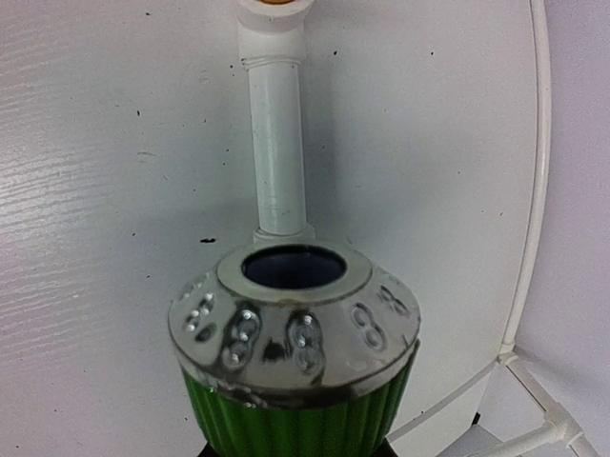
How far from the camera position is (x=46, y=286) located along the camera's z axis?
0.14 m

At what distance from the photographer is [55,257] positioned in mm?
138

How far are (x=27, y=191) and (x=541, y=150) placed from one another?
534 mm

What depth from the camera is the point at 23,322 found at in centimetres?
13.4

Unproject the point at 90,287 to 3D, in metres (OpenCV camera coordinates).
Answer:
(-0.112, 0.031, 0.151)

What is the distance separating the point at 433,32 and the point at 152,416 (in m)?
0.36

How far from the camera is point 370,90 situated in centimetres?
20.5

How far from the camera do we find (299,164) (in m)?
0.18

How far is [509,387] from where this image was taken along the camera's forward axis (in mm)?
482

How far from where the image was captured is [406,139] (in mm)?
231

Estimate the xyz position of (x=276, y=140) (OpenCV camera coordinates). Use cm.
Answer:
(-1.1, -4.7, 17.0)

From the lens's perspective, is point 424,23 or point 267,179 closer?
point 267,179

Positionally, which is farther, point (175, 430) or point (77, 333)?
point (175, 430)

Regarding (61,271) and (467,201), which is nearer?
(61,271)

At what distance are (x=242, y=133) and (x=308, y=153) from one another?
4.3cm

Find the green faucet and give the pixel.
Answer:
(295,353)

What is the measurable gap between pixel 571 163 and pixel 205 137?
476 mm

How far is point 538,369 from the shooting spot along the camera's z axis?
1.407 ft
